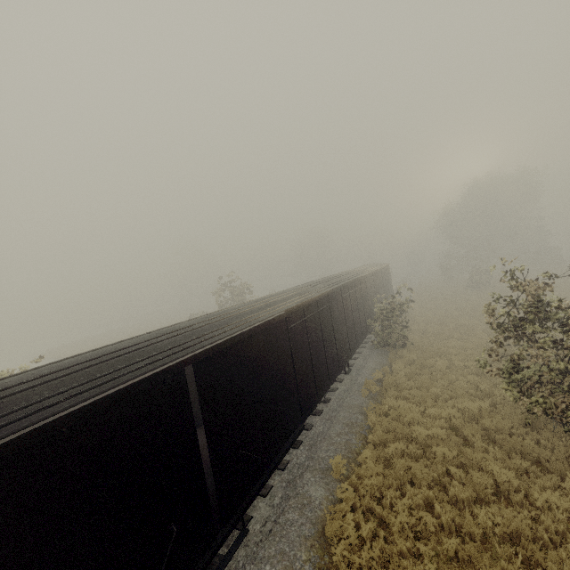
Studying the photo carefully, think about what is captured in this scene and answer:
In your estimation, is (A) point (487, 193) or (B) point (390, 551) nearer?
(B) point (390, 551)

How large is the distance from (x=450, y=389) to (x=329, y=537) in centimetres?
862

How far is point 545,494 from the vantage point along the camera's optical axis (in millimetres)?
6543

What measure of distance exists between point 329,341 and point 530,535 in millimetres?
7289

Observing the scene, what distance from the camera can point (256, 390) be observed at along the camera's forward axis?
22.9 ft

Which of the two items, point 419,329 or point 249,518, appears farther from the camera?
point 419,329

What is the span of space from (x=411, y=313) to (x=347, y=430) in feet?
66.3

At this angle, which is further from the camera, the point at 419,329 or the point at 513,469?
the point at 419,329

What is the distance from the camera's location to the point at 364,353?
17844mm

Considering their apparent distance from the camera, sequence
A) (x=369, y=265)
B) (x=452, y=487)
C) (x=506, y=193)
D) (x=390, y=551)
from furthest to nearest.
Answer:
1. (x=506, y=193)
2. (x=369, y=265)
3. (x=452, y=487)
4. (x=390, y=551)

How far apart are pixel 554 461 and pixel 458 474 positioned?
8.66 feet

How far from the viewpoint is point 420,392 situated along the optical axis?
12.4 meters

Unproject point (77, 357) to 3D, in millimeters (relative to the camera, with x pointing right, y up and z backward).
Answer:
(-3905, -1369, -5375)

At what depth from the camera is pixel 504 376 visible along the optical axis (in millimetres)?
8531

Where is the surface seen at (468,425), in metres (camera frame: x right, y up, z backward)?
(6.33, -4.85, -9.85)

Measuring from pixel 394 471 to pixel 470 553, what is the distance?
2.70 m

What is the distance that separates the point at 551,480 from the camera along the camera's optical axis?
23.8 feet

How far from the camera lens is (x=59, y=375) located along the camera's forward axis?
4355 millimetres

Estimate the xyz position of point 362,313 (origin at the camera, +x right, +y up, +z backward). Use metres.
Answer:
(4.60, -1.73, -17.02)

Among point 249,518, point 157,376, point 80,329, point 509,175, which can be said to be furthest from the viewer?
point 80,329
